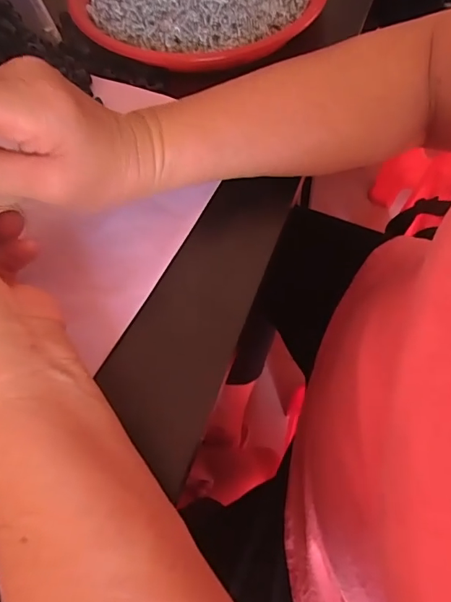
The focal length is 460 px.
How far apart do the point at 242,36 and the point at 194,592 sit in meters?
0.401

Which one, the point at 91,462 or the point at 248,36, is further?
the point at 248,36

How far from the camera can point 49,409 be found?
202 millimetres

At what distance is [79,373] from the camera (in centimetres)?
22.1

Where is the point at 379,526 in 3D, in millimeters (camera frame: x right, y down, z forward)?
(70, 100, 217)

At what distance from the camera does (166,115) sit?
0.904 feet

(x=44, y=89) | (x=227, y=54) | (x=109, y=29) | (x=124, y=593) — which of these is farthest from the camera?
(x=109, y=29)

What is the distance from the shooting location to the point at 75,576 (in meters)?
0.182

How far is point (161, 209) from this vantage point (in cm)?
32.7

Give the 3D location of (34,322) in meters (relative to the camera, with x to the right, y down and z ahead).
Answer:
(-0.086, 0.008, 0.219)

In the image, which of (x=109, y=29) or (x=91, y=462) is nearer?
(x=91, y=462)

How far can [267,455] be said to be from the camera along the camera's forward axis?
87.1 centimetres

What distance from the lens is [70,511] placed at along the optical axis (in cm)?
18.8

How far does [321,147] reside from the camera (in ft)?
0.990

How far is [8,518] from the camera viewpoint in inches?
7.38

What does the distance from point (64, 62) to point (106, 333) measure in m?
0.244

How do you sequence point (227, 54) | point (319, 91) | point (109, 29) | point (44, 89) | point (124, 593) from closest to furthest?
1. point (124, 593)
2. point (44, 89)
3. point (319, 91)
4. point (227, 54)
5. point (109, 29)

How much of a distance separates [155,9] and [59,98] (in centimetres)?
26.5

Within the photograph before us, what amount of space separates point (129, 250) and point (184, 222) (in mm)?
41

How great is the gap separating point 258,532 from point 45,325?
0.310 meters

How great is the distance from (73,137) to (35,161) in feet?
0.080

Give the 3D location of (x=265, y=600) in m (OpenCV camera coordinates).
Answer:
(0.033, 0.231, 0.389)

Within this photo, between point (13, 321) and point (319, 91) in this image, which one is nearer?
point (13, 321)
